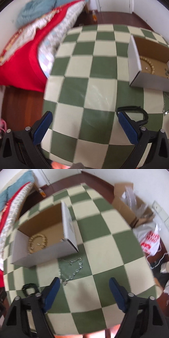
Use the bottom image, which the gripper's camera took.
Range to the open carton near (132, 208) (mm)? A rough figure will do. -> 569
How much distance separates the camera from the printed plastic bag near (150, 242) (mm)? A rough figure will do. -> 413
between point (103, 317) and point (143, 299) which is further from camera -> point (103, 317)
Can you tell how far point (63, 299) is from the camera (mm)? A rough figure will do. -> 164
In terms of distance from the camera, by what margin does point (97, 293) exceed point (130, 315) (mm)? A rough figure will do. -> 113
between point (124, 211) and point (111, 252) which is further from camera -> point (124, 211)
